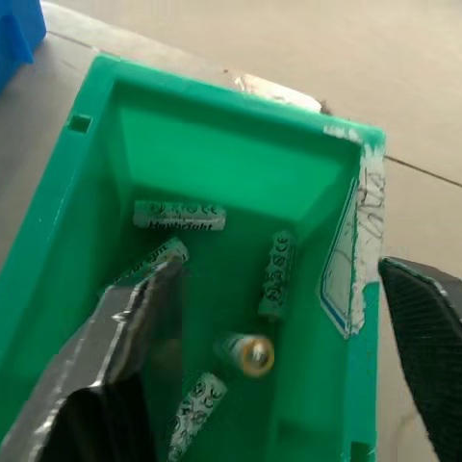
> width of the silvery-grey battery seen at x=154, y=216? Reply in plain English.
Something like 1.3 cm.
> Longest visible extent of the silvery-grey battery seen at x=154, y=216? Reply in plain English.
Looks like 4.6 cm.
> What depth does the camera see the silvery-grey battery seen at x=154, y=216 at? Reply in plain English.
Close to 19.0 cm.
